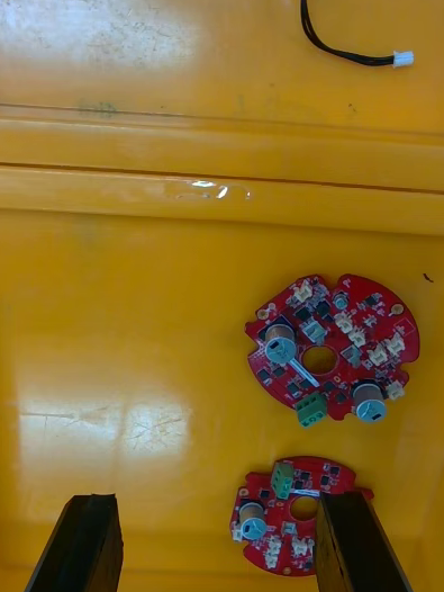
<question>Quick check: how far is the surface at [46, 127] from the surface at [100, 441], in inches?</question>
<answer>7.7 inches</answer>
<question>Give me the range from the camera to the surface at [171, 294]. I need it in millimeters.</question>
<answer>240 millimeters</answer>
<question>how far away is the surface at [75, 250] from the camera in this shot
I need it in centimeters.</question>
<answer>23.1 centimeters</answer>
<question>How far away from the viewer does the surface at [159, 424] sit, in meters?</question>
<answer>0.272 meters</answer>
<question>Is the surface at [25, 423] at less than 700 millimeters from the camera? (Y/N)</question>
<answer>Y</answer>
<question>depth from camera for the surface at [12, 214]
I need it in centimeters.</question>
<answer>22.5 centimeters</answer>
